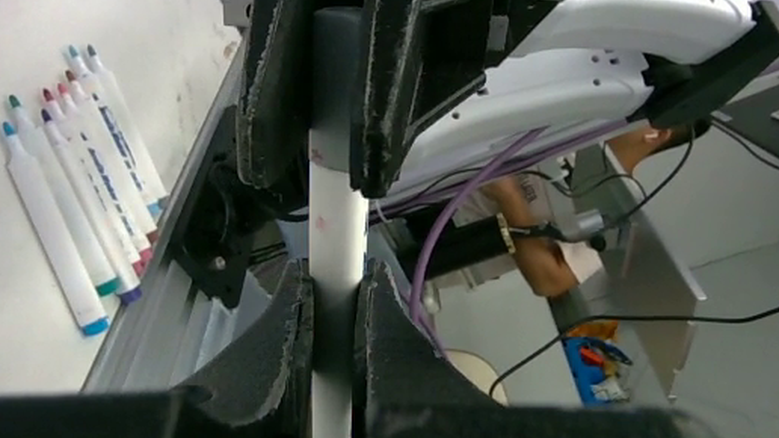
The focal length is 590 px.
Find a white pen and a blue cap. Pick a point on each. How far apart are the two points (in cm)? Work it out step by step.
White pen: at (24, 171), depth ≈ 28.4 cm
Blue cap: at (98, 326), depth ≈ 29.2 cm
Difference across the image ≈ 8.4 cm
Depth difference = 29.2 - 28.4 = 0.8 cm
Total distance = √(difference across the image² + depth difference²) = √(8.4² + 0.8²) = 8.4 cm
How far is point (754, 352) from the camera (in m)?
2.714
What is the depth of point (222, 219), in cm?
43.0
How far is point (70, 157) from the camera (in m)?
0.313
